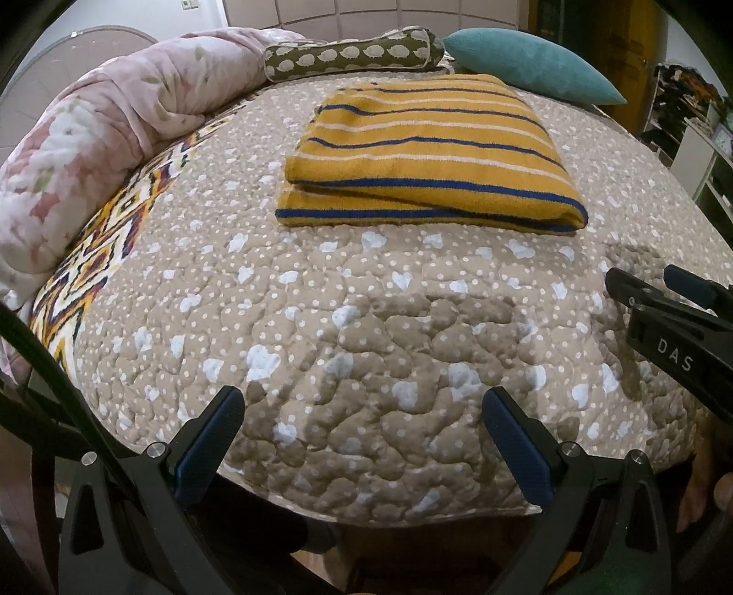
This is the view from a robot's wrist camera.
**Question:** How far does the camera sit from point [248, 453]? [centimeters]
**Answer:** 11.4 cm

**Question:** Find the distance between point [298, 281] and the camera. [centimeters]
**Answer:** 15.4 cm

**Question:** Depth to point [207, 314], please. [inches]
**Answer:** 5.6 in

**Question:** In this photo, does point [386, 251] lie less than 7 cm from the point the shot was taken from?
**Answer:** No

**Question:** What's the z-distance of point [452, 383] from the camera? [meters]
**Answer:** 0.120 m

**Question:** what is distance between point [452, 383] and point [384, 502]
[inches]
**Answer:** 2.5 in

